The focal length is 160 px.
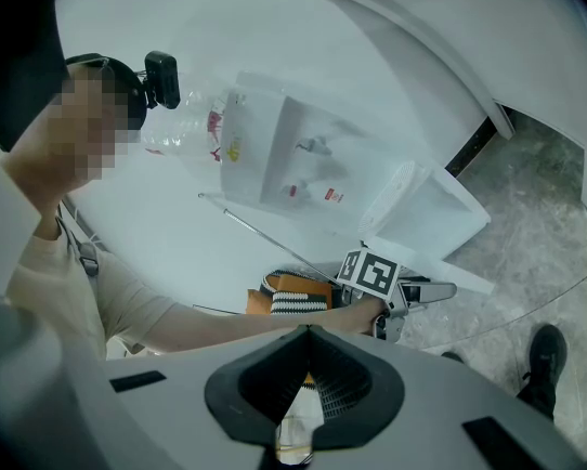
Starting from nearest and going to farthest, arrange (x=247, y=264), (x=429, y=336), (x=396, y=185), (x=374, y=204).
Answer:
1. (x=396, y=185)
2. (x=374, y=204)
3. (x=429, y=336)
4. (x=247, y=264)

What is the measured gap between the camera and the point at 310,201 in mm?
432

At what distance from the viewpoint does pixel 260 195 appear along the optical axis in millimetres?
402

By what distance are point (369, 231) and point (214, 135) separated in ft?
1.608

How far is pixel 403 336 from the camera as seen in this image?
0.591 metres

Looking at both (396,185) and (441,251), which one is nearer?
(396,185)

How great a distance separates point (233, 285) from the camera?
163.1cm

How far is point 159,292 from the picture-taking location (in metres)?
2.532

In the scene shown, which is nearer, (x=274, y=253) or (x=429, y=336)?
(x=429, y=336)

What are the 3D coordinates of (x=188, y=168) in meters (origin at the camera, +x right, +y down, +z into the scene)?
(-0.489, -0.314, 0.682)

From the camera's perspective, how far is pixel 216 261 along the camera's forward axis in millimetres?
1294

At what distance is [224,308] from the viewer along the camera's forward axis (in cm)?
243.7

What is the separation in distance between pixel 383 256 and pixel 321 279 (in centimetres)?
115.0

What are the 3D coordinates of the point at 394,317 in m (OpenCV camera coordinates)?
(0.159, 0.130, 0.210)

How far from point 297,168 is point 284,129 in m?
0.097

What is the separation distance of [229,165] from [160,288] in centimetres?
303.1

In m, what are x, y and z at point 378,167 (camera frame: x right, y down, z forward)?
(0.196, -0.163, 0.342)

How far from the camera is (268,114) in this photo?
0.266m

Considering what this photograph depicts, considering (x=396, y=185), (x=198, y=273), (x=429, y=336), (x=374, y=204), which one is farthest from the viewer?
(x=198, y=273)

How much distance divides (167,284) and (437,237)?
2898mm

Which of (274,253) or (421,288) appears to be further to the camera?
(274,253)

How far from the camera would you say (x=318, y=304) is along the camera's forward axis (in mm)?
991

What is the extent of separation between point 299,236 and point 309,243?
0.084 meters
